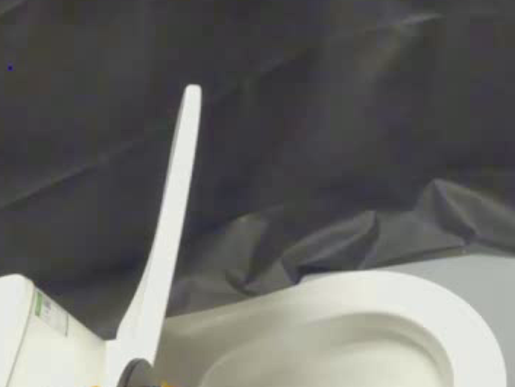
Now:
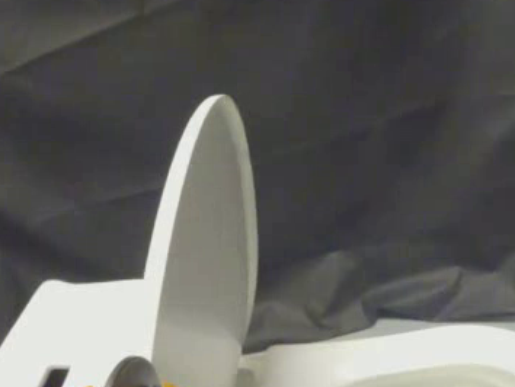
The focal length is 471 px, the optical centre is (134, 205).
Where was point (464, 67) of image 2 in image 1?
[322, 14]
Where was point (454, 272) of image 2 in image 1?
[369, 217]
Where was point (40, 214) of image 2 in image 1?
out of view
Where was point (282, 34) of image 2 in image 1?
[122, 17]
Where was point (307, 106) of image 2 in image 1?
[165, 83]
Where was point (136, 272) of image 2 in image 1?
[53, 269]
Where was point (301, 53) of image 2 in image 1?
[145, 32]
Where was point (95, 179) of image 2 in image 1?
out of view
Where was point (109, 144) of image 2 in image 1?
out of view
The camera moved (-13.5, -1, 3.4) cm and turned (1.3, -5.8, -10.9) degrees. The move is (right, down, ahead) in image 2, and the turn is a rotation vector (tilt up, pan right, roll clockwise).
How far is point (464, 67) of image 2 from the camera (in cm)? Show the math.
Same point in image 1: (322, 14)
Lens distortion: too large to triangulate
Estimated depth ~ 69.9 cm
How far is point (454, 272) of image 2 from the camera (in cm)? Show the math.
Same point in image 1: (369, 217)
Lens distortion: too large to triangulate
Estimated depth ~ 98.3 cm
